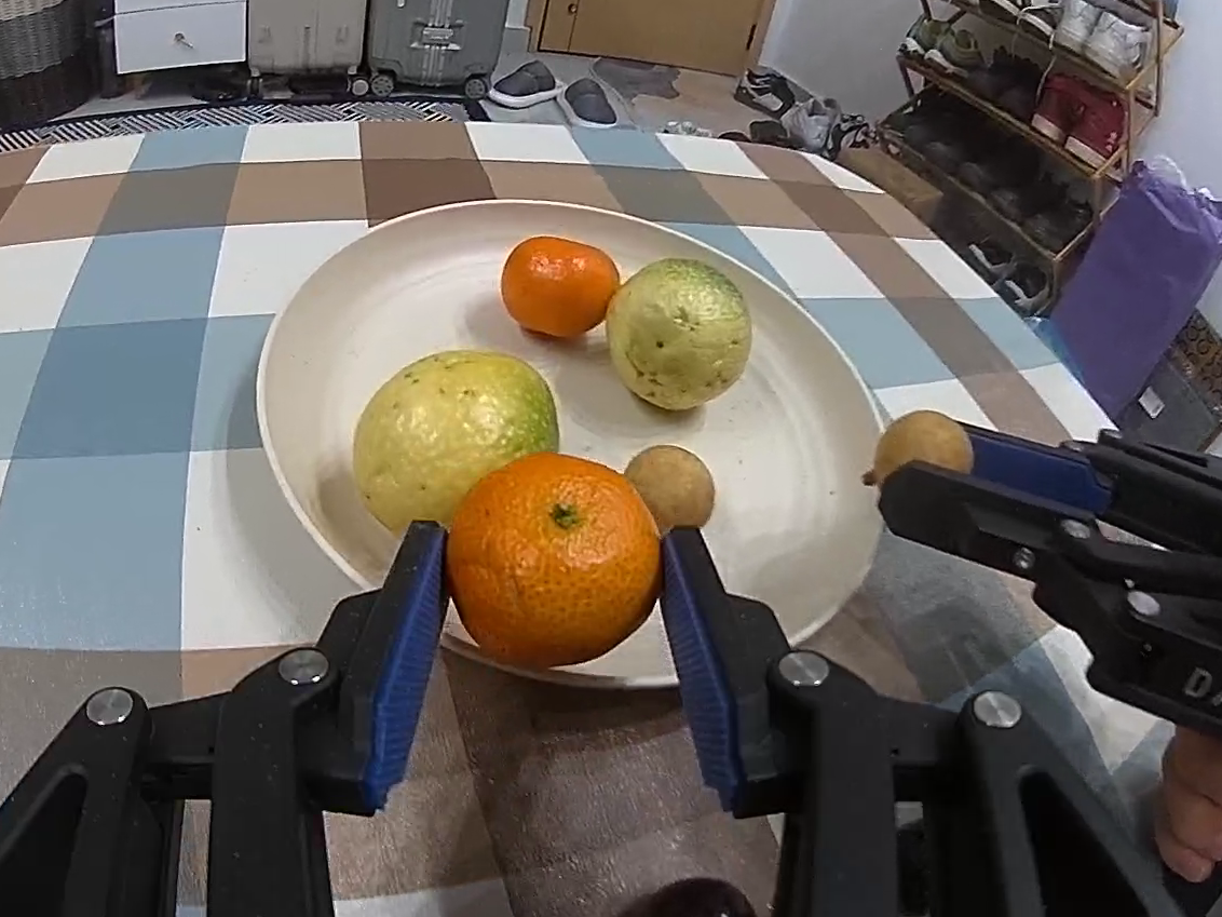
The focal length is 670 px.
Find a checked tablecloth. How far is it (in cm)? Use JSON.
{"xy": [31, 394], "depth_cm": 20.1}
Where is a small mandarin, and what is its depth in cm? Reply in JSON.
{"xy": [558, 286], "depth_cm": 25.1}
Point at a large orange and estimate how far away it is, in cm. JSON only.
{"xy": [553, 558], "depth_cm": 11.9}
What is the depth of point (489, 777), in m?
0.148
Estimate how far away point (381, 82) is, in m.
1.828
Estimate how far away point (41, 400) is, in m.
0.200
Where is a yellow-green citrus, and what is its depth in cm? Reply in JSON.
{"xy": [452, 437], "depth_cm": 16.3}
